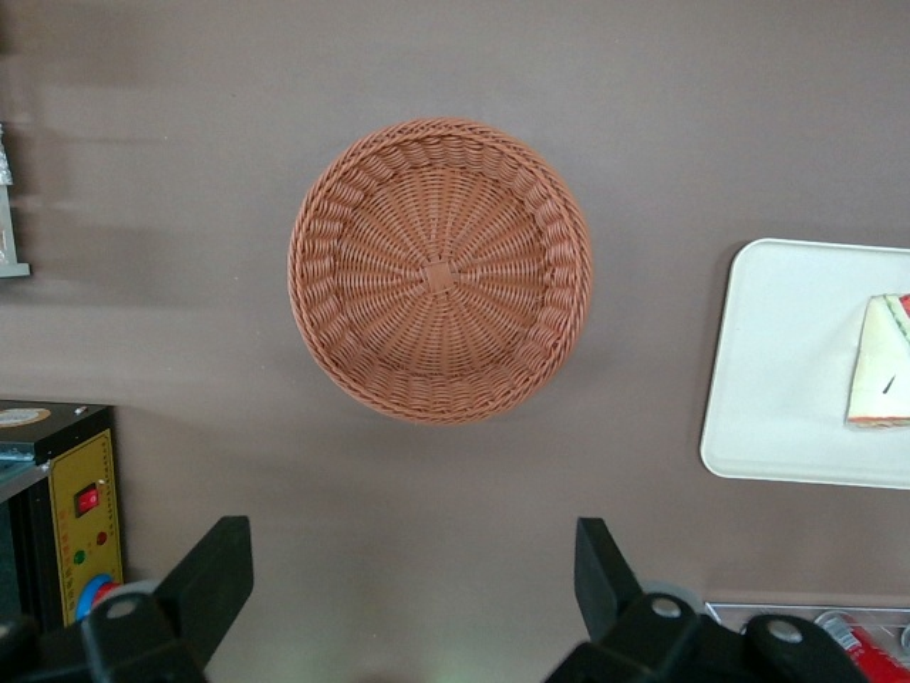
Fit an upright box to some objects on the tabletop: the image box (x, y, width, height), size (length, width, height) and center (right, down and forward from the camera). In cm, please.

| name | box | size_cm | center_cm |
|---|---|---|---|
| round wicker basket | [289, 118, 303, 306] | [28.5, 28.3, 5.9] | [-1.5, -6.5, 56.1] |

